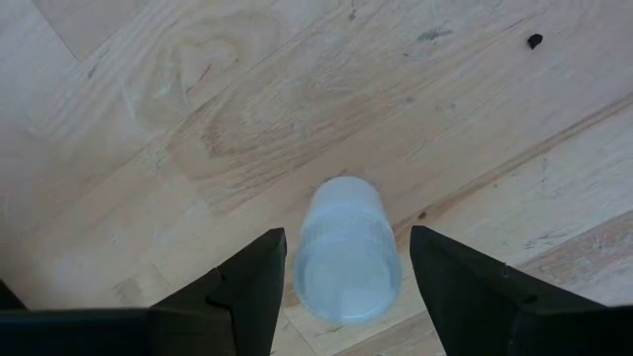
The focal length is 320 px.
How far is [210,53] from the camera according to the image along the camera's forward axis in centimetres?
14.5

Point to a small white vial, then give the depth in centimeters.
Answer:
(345,251), 9.8 centimeters

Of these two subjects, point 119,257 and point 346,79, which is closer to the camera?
point 346,79

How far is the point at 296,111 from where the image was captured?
0.485 feet

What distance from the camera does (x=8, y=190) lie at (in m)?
0.178

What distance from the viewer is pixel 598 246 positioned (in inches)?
5.87

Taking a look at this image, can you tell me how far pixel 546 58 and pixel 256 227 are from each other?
151 mm

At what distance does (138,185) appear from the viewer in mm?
168

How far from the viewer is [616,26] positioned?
124 mm

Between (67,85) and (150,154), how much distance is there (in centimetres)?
5.2

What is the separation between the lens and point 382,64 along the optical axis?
0.138m

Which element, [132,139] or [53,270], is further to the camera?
[53,270]

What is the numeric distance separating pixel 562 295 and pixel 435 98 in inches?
3.86

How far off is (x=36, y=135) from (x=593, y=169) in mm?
272

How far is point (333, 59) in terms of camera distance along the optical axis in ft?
0.458

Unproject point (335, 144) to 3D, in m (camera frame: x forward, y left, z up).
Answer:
(0.150, -0.008, 0.017)

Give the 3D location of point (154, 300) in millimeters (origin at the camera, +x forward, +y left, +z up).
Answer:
(188, 98, -71)

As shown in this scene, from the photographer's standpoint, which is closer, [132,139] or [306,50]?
[306,50]
